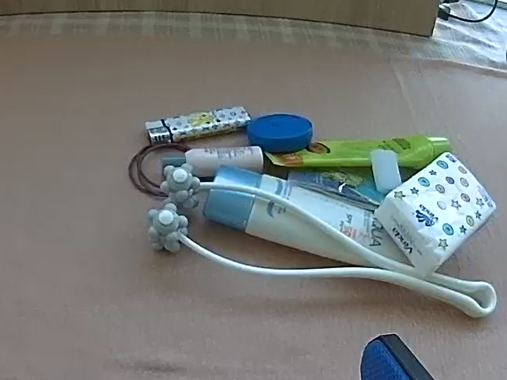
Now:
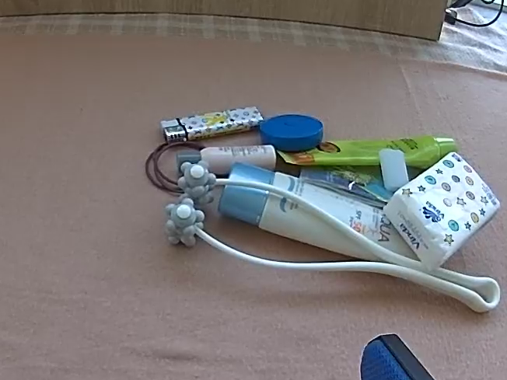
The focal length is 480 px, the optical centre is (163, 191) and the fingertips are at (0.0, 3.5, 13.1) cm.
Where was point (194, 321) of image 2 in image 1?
[178, 332]
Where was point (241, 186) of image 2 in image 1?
[227, 189]
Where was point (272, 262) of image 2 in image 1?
[260, 269]
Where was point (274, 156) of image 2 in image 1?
[261, 158]
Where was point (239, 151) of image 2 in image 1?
[225, 153]
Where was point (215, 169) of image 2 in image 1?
[200, 172]
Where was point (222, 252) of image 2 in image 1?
[208, 259]
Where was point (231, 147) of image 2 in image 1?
[217, 149]
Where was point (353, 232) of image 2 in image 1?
[343, 237]
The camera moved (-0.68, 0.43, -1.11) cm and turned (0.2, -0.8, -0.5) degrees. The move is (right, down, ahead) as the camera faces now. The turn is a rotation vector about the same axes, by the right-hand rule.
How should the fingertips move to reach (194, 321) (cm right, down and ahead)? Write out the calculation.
In image 1: (178, 332)
Lens distortion: small
With the camera's turn undone = (178, 332) rotated by (-0.2, 0.8, 0.5) degrees = (183, 334)
Parallax in y = 334 − 321 = 13 px
Pixels from centre = 334 − 191 = 143 px
Depth = (focal length × move down − pixels from centre × move ahead) / parallax = (480 × 0.43 − 143 × (-1.11)) / 13 = (206.4 − (-158.73)) / 13 = 365.13 / 13 = 28.1 cm
Right of the camera ≈ 1.9 cm
Down from the camera ≈ 7.9 cm
Offset = (right, down, depth) − fingertips = (1.9, 7.9, 28.1) − (0.0, 3.5, 13.1) = (1.9, 4.4, 15.0) cm
Between the fingers? no
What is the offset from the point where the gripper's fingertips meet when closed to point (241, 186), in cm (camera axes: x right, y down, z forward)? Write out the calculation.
In image 1: (227, 189)
Lens distortion: small
With the camera's turn undone = (227, 189) rotated by (-0.2, 0.8, 0.5) degrees = (234, 191)
Parallax in x = 234 − 241 = -7 px, too small to triangulate
Estimated depth ≈ 31.1 cm
Right of the camera = (x − centre x) × depth / focal length = (241 − 163) × 31.1 / 480 = 5.1 cm
Down from the camera = (y − centre y) × depth / focal length = (186 − 191) × 31.1 / 480 = -0.3 cm
Offset = (right, down, depth) − fingertips = (5.1, -0.3, 31.1) − (0.0, 3.5, 13.1) = (5.1, -3.8, 18.0) cm
Between the fingers? no
